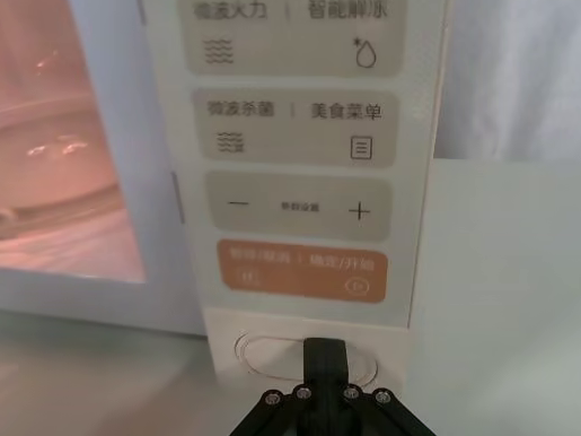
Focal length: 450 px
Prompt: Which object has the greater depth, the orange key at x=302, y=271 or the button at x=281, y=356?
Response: the button

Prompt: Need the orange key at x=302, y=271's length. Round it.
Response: around 2 inches

